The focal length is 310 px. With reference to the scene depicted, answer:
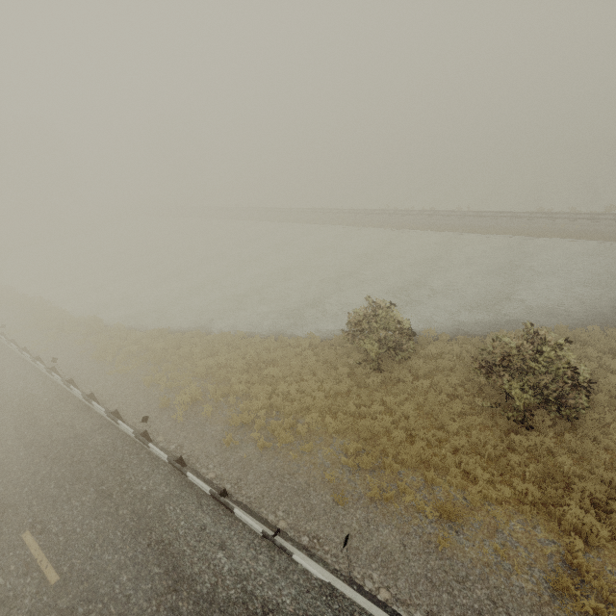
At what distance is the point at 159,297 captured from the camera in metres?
24.8

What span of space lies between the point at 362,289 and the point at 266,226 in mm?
24128

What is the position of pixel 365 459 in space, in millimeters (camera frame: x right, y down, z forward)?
(1765, 4672, 9492)

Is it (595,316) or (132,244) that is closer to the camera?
(595,316)

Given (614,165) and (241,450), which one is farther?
(614,165)

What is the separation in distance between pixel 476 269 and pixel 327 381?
15.4 m

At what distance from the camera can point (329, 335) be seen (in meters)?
16.8

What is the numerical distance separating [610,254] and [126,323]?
33.5 meters

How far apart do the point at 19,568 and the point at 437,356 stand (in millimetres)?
15585

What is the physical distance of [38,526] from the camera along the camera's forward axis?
9.13m

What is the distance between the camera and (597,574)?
6.93m

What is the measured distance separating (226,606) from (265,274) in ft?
70.8

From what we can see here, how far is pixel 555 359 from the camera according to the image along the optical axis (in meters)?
9.84

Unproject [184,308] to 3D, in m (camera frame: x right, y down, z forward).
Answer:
(-8.99, 0.03, 22.39)

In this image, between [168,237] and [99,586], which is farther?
[168,237]

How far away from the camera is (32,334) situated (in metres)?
20.7

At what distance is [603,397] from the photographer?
419 inches

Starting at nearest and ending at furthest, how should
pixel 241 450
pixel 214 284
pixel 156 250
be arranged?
pixel 241 450, pixel 214 284, pixel 156 250

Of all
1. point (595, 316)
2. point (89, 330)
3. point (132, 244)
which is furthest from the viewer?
point (132, 244)

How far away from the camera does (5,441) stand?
482 inches

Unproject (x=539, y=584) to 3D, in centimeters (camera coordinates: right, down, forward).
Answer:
(518, 619, 689)
